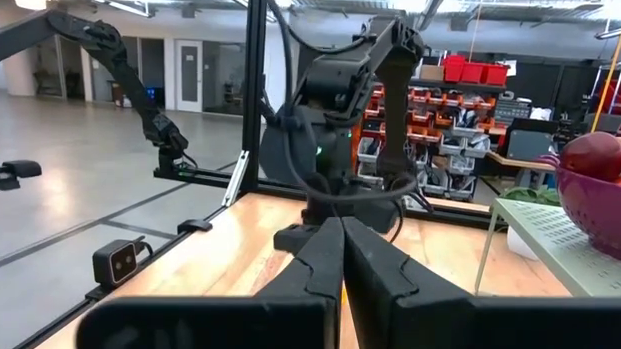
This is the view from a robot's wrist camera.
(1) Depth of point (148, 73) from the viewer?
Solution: It's about 4980 millimetres away.
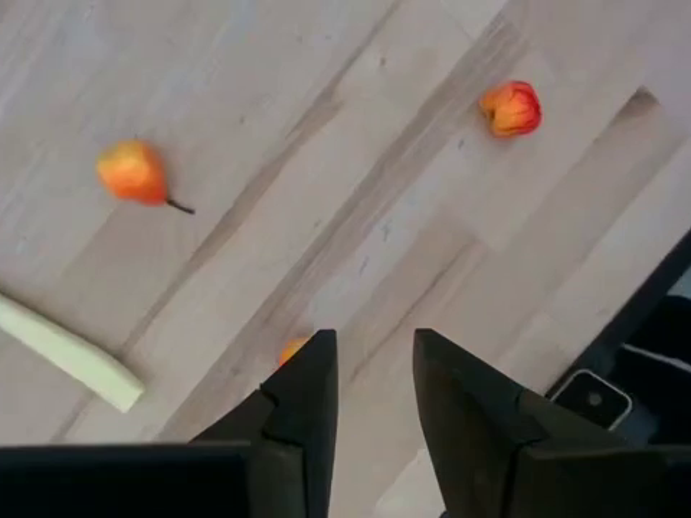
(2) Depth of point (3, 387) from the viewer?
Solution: It's about 245 millimetres away.
